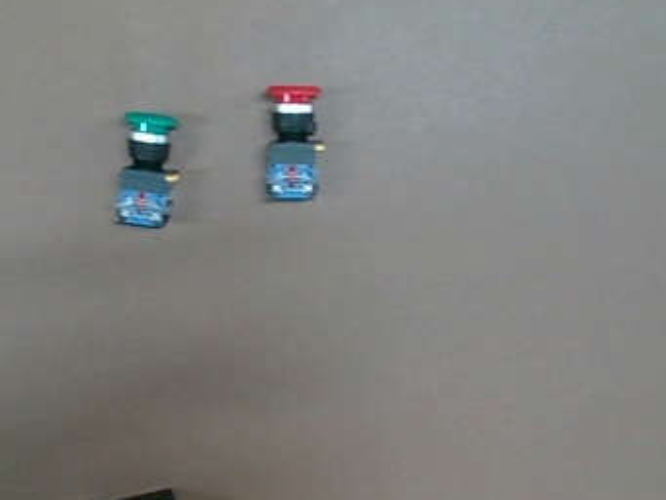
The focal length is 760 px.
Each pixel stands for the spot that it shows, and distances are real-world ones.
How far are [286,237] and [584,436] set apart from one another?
0.285 meters

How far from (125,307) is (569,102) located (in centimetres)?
35.7

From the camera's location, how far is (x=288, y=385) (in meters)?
0.585

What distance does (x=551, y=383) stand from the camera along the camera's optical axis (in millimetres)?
592

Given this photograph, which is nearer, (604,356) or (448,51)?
(448,51)

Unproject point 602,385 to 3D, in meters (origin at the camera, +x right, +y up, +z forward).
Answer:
(0.210, -0.107, 0.593)

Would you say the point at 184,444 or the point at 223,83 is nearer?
the point at 223,83

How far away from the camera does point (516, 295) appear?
580 mm

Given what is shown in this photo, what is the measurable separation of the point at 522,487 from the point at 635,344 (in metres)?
0.143

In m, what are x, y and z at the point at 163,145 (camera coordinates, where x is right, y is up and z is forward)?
(-0.119, 0.072, 0.533)

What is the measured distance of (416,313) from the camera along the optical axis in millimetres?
580

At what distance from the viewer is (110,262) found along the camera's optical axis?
1.856 ft

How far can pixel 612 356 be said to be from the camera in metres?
0.590

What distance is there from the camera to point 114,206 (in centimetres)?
55.9

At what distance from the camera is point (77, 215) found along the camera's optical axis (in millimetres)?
559

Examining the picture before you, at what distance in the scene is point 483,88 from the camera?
557 mm

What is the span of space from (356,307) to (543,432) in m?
0.182

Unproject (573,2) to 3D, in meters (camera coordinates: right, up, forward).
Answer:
(0.164, 0.168, 0.550)

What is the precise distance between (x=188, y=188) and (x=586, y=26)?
0.988 ft

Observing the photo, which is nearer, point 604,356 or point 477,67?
point 477,67

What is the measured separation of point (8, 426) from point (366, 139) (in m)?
0.360
